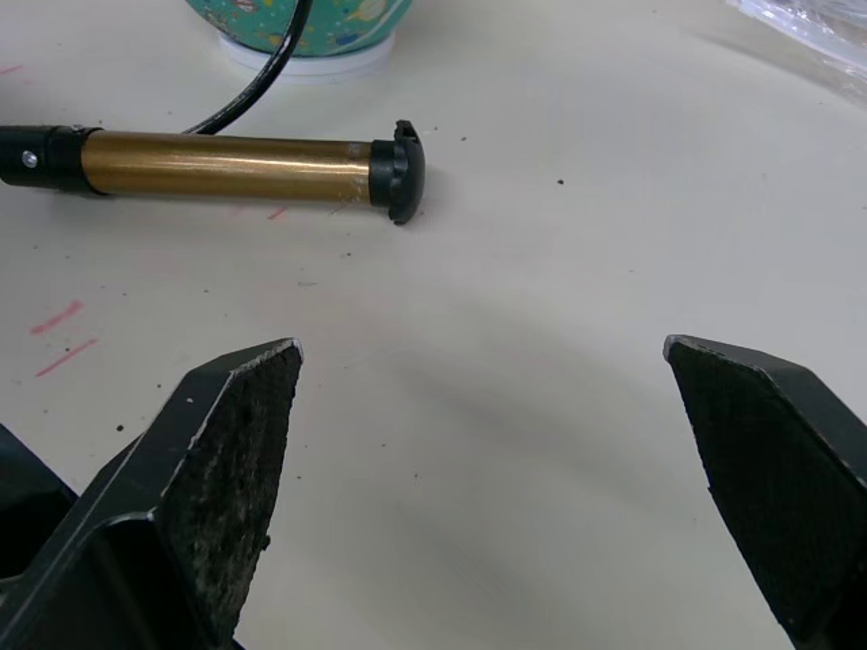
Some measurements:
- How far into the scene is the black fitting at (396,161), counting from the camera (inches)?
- Approximately 9.0 in.
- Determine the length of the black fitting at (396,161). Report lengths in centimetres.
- Roughly 4.3 cm at its longest.
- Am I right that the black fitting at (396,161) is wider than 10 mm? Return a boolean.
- True
